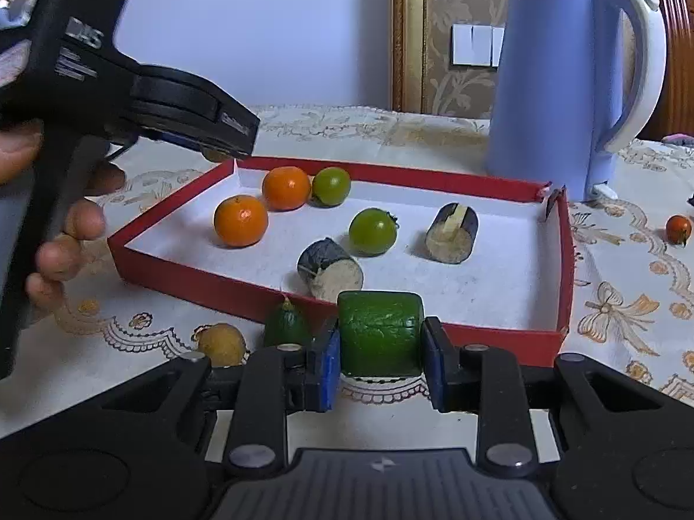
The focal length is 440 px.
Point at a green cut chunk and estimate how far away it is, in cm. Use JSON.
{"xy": [381, 333], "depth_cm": 12.8}
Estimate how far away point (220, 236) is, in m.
0.328
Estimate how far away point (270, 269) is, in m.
0.312
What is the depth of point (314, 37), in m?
0.968
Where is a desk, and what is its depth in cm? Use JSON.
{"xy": [680, 330], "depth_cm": 24.1}
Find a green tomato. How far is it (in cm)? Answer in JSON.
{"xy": [372, 231], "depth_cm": 31.5}
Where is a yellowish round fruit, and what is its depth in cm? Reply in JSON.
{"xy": [221, 345], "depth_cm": 21.8}
